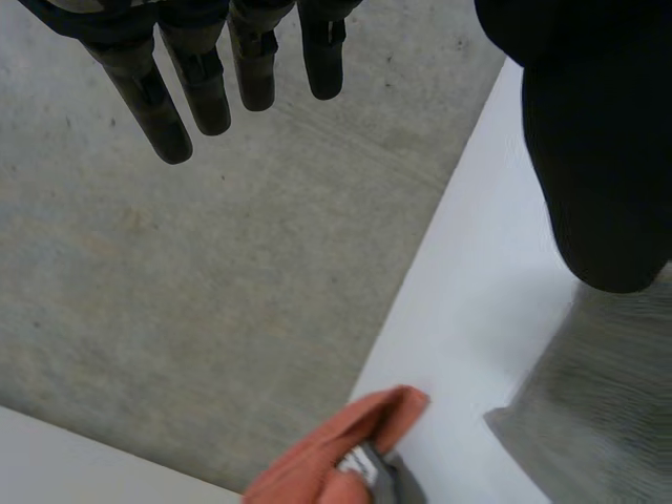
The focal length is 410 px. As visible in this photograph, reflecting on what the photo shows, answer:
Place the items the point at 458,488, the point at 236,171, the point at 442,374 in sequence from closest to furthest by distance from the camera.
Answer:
the point at 458,488 → the point at 442,374 → the point at 236,171

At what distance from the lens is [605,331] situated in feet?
0.775

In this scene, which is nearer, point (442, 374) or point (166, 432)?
point (442, 374)

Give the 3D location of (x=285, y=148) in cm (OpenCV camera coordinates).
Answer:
(-7.8, -16.1, 61.9)

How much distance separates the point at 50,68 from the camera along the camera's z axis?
574 mm

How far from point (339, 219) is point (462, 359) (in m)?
0.323

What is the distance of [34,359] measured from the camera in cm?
59.3

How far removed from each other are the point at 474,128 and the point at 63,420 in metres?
0.765

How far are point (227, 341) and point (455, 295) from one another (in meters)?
0.356

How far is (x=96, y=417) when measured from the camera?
0.608 meters

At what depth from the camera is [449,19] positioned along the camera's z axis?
63.7 centimetres

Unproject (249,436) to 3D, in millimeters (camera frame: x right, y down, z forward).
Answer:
(-136, 281, 637)

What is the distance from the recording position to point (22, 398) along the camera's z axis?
1.949 feet

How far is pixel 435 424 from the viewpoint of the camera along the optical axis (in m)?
0.361

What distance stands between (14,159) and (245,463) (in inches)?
22.02

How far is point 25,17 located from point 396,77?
1.736 ft

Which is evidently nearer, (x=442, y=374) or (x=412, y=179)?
(x=442, y=374)

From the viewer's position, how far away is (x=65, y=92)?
1.895ft

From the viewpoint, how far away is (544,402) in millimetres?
256

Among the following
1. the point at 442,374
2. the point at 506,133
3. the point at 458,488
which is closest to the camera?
the point at 458,488

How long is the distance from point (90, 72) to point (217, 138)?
196 millimetres

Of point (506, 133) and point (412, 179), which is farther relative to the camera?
point (412, 179)

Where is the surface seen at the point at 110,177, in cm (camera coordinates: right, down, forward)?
(-32.6, -11.2, 59.1)
